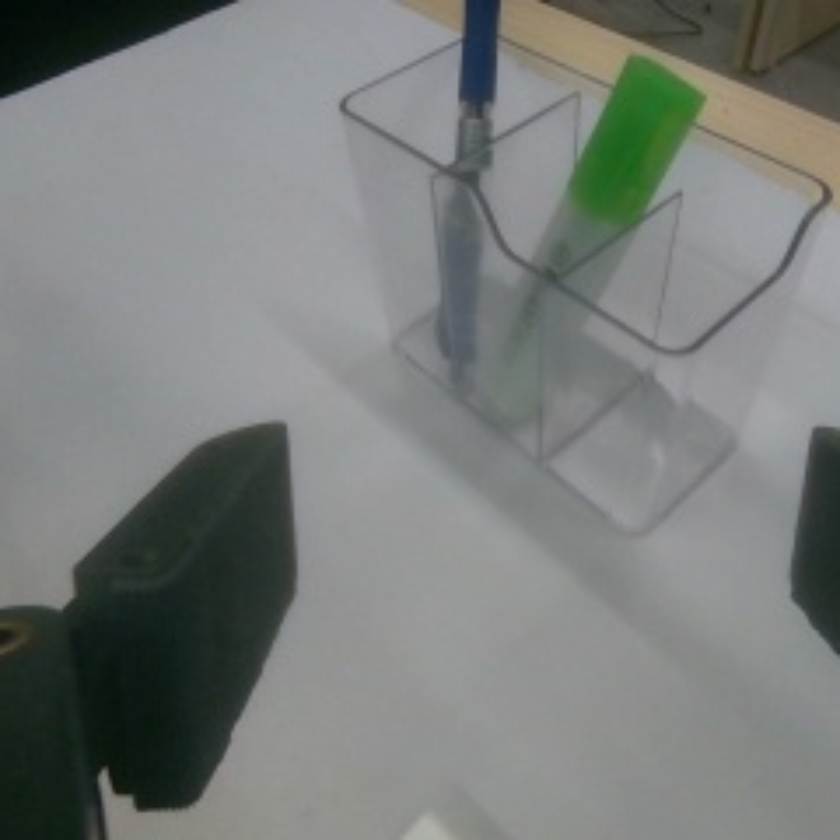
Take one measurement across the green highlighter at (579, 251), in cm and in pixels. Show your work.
True size ≈ 11.6 cm
Edge pixels: (497, 417), (671, 70)
Size in the image = √((671 - 497)² + (417 - 70)²) = 388 px
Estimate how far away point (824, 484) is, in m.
0.09
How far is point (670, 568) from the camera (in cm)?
23.6
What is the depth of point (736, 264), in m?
0.22
